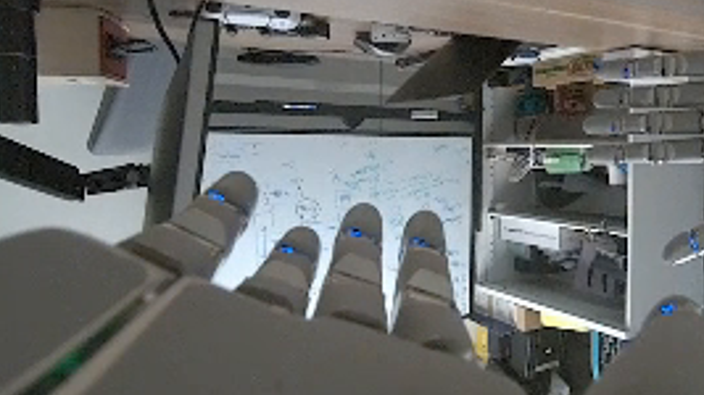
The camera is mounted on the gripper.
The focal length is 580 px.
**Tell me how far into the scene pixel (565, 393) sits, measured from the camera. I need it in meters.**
2.570 m

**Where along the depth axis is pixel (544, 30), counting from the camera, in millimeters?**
757 mm

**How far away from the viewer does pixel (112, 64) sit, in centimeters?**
113.0 cm

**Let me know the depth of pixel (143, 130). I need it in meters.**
1.421 m

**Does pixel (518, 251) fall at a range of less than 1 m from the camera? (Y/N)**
N

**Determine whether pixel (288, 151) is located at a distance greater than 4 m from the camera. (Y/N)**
N

